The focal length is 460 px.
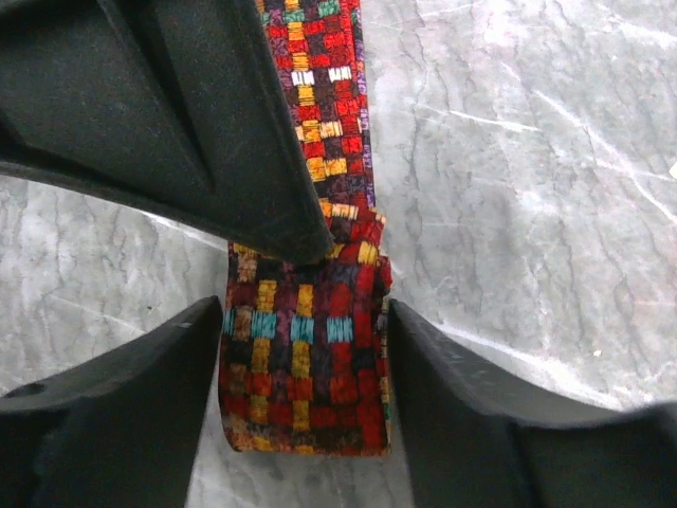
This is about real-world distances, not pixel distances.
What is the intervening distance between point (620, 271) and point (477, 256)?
0.149ft

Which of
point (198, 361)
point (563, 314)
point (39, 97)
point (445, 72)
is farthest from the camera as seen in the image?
point (445, 72)

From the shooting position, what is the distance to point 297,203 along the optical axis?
109 millimetres

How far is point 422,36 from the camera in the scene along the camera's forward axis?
0.176m

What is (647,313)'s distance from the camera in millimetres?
148

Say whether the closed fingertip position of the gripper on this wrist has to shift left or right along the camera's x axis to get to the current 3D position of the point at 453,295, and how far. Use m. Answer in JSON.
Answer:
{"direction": "right", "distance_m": 0.050}

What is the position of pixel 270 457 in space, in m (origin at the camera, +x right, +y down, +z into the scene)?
(-0.023, 0.067, 0.149)

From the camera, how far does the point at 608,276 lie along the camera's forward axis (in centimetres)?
15.2

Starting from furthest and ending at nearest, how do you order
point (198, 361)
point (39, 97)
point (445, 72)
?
point (445, 72) > point (198, 361) > point (39, 97)

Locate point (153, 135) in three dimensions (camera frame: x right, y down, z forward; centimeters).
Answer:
(-3.9, -2.5, 9.6)

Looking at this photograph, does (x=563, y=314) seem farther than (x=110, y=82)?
Yes

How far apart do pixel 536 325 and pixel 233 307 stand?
0.097 meters

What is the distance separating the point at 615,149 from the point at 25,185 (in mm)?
223

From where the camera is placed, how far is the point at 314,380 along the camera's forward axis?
120 millimetres

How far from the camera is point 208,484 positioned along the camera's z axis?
149 millimetres

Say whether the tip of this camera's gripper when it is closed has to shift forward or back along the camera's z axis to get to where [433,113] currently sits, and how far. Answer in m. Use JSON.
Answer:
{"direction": "forward", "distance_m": 0.020}

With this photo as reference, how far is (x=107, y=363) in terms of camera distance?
0.087 m

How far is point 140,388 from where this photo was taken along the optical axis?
81 mm

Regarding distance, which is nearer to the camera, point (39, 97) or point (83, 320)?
point (39, 97)

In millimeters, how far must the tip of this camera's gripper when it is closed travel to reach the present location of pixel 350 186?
45

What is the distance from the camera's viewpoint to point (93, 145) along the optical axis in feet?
0.308

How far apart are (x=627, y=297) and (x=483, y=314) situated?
4.6cm

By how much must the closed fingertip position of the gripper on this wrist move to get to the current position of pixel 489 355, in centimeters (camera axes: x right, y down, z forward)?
(6.0, 1.4, 0.1)

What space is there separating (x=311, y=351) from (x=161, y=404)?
0.138ft

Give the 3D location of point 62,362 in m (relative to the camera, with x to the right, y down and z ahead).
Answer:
(-0.101, 0.040, 0.162)

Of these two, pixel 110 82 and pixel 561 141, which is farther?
pixel 561 141
